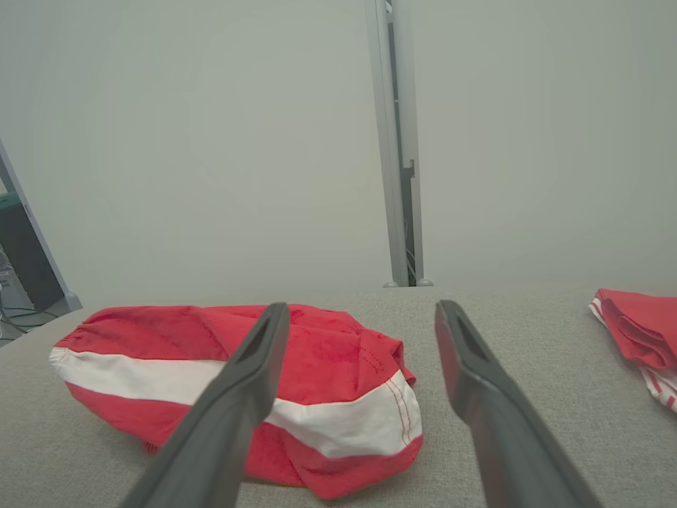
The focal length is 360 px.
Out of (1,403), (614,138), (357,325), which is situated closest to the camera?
(357,325)

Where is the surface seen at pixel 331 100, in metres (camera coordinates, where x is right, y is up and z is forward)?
(-0.012, 0.294, 0.722)

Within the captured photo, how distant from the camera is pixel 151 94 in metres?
0.809

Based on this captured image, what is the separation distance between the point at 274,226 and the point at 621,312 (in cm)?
68.0

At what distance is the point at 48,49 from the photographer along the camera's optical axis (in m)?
0.831

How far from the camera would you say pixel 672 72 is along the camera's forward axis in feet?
1.832

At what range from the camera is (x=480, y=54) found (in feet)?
2.071

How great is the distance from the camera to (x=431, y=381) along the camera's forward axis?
0.289m

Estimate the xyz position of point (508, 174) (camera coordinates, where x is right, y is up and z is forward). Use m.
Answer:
(0.321, 0.150, 0.682)

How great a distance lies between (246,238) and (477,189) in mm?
525

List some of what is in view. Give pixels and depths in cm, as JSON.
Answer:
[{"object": "garment", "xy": [145, 339], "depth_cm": 27.5}]

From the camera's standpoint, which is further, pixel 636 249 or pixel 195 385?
pixel 636 249

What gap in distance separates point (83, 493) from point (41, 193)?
1.001m

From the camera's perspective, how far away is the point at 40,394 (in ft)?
1.181

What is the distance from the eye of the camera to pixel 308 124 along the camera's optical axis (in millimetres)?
747

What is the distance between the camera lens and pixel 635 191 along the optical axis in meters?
0.630

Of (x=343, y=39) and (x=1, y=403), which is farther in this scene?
(x=343, y=39)

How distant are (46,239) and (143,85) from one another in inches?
21.77
